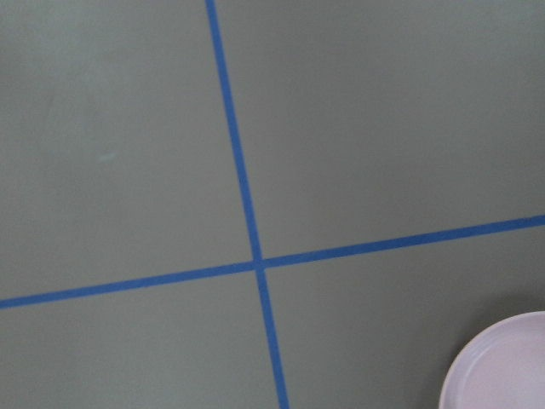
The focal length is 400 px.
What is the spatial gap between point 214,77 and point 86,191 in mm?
185

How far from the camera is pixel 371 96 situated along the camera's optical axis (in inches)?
15.83

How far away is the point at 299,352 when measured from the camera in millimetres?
403

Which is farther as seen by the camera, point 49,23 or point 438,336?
point 49,23

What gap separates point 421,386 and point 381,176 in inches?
8.31

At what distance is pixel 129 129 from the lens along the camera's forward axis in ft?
1.399

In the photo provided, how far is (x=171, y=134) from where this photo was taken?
0.422m

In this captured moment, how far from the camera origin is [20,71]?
44.1 centimetres

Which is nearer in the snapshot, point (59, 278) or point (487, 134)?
point (487, 134)

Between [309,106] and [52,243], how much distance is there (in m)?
0.315

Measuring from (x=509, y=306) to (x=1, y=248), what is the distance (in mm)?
538

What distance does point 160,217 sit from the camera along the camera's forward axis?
0.421 meters

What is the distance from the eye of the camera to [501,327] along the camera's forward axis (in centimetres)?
36.4

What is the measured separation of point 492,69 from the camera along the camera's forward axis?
0.391 metres

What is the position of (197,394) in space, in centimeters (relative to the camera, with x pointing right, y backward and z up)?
(-7.8, -41.3, -19.6)

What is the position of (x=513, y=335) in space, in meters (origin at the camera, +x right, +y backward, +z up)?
(0.227, -0.371, -0.122)

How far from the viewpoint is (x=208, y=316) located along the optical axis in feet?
1.356

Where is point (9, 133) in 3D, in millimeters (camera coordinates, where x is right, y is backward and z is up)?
(-294, -440, 81)

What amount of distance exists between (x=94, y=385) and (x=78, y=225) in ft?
0.569

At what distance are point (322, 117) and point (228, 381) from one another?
0.950 ft
